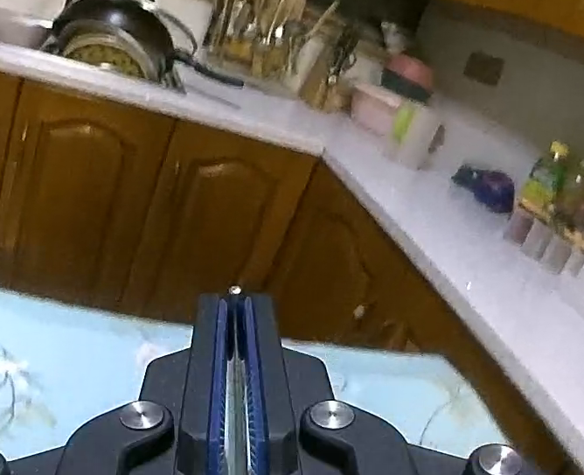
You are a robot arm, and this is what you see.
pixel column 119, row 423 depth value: 0.076 m
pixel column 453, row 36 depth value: 1.713 m
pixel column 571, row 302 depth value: 0.919 m
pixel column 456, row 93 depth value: 1.665 m
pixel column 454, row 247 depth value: 0.919 m
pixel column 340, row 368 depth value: 0.523 m
